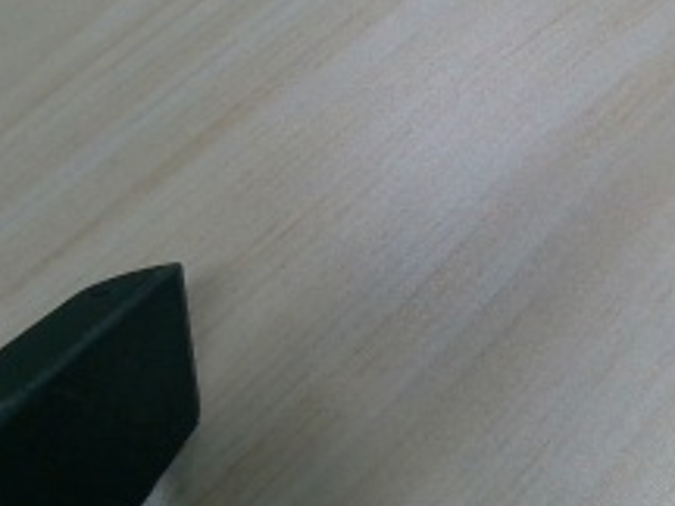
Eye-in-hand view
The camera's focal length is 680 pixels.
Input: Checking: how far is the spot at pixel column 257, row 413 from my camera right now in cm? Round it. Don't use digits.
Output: Ten centimetres
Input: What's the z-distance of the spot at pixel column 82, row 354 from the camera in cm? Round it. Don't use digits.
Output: Seven centimetres
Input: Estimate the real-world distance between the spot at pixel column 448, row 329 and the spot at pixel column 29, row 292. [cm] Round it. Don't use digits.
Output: Seven centimetres
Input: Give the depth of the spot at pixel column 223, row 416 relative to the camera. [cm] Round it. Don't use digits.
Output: Ten centimetres
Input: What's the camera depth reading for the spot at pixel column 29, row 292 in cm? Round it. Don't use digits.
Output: Twelve centimetres
